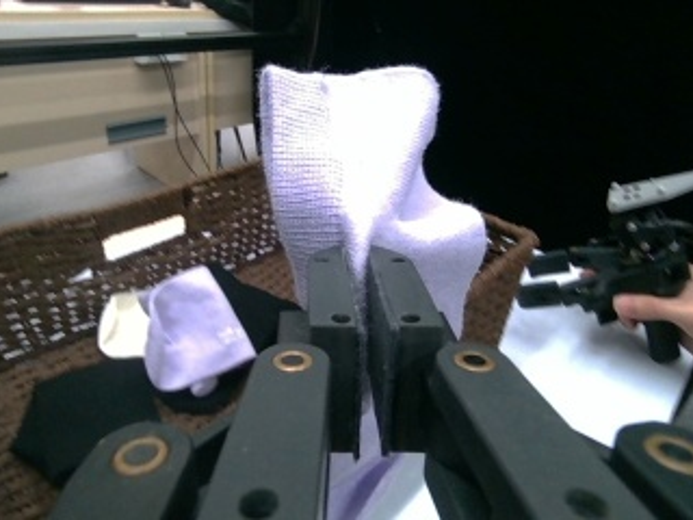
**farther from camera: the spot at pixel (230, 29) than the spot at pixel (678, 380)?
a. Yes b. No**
a. Yes

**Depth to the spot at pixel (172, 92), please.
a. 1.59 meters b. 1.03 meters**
a. 1.59 meters

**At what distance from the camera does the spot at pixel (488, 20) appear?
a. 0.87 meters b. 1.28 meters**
b. 1.28 meters

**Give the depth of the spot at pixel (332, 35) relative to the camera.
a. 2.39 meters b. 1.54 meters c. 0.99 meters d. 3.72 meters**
b. 1.54 meters

